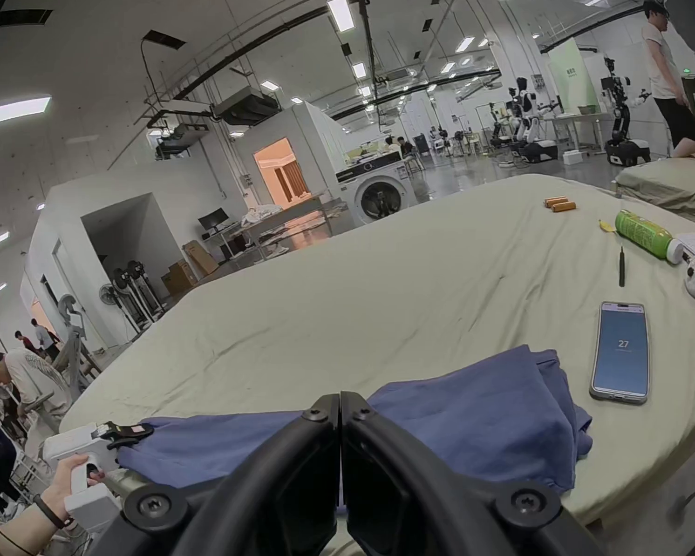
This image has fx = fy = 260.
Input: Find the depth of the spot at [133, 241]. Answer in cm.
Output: Maybe 519.6 centimeters.
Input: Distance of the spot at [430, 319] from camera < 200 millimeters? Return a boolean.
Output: False
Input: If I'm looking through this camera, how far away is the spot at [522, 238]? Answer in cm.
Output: Looks like 52.3 centimeters.
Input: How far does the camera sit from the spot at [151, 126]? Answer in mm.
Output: 4147 millimeters, roughly.
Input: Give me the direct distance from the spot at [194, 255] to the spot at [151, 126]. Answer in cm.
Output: ~319.2 centimeters
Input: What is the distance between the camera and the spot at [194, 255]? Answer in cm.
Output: Roughly 535.8 centimeters from the viewpoint.
